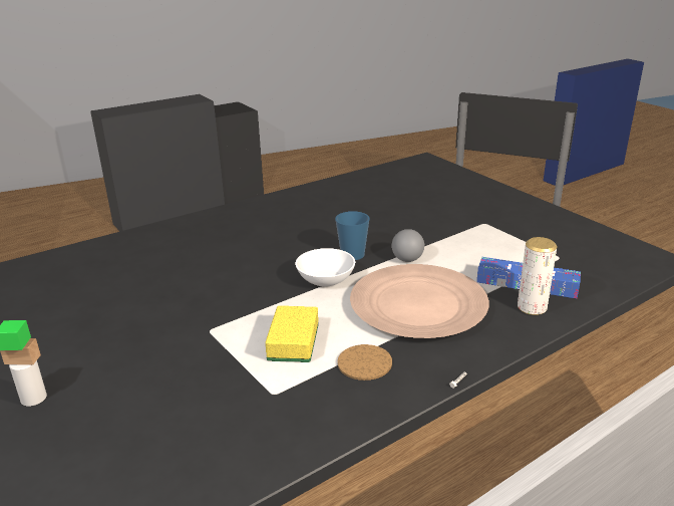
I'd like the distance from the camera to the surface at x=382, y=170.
70.4 inches.

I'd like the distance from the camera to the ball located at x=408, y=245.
50.4 inches.

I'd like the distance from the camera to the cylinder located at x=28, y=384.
37.4 inches.

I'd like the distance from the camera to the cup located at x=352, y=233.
51.0 inches.

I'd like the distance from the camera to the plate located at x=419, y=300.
46.6 inches.

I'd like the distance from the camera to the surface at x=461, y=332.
43.3 inches.

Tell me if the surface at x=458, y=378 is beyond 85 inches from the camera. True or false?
False.

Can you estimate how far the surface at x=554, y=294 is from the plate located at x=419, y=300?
10.1 inches.

